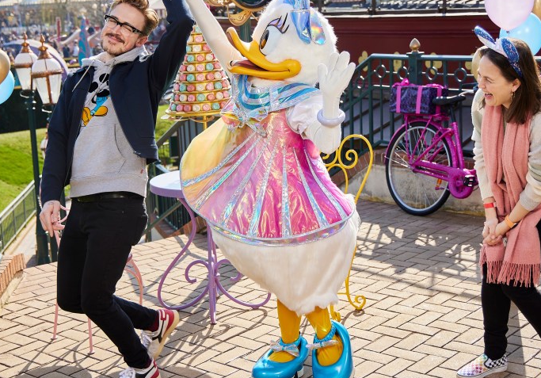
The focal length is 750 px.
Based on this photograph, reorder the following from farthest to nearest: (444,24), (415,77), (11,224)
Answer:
(11,224) → (444,24) → (415,77)

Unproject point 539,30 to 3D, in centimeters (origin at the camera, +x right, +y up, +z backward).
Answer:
(202, 119, -561)

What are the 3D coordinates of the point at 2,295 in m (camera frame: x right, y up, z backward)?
(-1.79, -0.71, -5.04)

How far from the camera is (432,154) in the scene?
6507 mm

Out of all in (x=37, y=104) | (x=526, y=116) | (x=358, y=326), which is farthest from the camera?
(x=37, y=104)

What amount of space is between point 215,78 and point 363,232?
80.8 inches

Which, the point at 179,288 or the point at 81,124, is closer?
the point at 81,124

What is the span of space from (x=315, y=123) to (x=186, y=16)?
789 millimetres

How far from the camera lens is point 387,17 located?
29.8 ft

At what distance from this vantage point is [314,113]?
3472 millimetres

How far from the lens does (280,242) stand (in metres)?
3.47

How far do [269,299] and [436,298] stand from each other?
1077 millimetres

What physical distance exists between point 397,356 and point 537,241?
1068 mm

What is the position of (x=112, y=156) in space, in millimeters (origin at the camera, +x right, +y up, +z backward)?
(-734, 151, -3473)

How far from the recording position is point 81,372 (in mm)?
4026

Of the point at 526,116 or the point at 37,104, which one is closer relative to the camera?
the point at 526,116

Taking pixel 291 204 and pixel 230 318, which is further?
pixel 230 318

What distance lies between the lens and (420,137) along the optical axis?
6.58m

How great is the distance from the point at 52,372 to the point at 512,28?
3.70m

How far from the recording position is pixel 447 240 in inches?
236

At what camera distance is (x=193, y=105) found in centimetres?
514

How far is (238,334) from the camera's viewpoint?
445 centimetres

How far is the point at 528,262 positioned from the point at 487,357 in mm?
642
